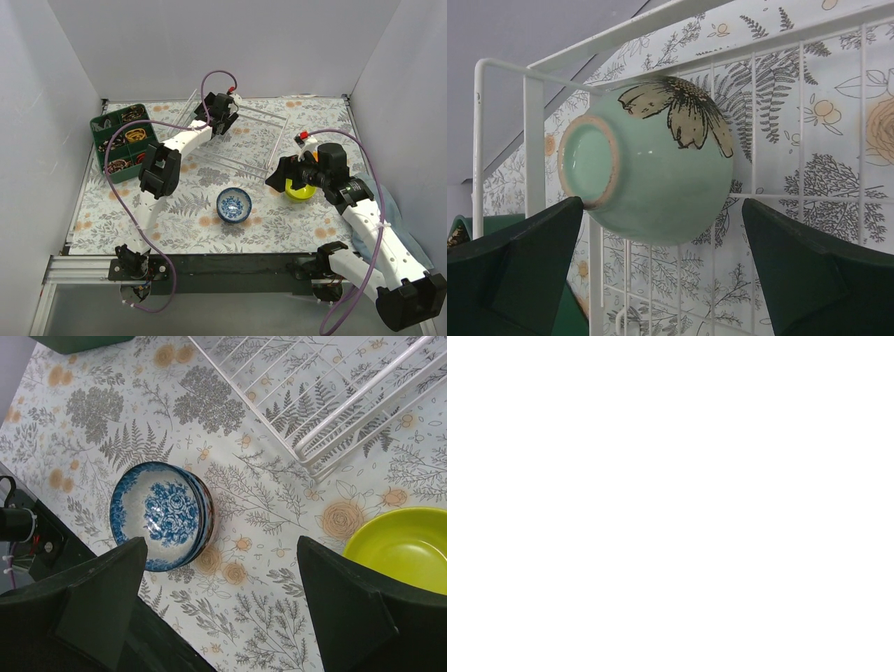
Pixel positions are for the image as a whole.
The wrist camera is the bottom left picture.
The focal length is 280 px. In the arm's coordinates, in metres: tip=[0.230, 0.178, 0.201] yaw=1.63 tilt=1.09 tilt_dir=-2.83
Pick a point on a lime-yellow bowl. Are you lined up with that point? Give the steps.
Lime-yellow bowl: pixel (409, 547)
Going straight down, the gripper lands at: (292, 547)
Error right in the picture: about 0.110 m
Error up in the picture: about -0.002 m
Picture right, in the arm's axes = (cos(yaw), sin(yaw)) = (cos(1.63), sin(1.63)) = (-0.059, 0.998)
Picture up, in the arm's axes = (-sin(yaw), cos(yaw)) = (-0.998, -0.059)
Move = error right * picture right + error up * picture up = 0.110 * (-0.059, 0.998) + (-0.002) * (-0.998, -0.059) = (-0.004, 0.110) m
Goal = tip + move = (0.230, 0.178) + (-0.004, 0.110) = (0.226, 0.288) m
Distance to move = sqrt((-0.004)^2 + 0.110^2) = 0.110 m
Lined up (within 0.02 m)? 0.110 >= 0.02, so no
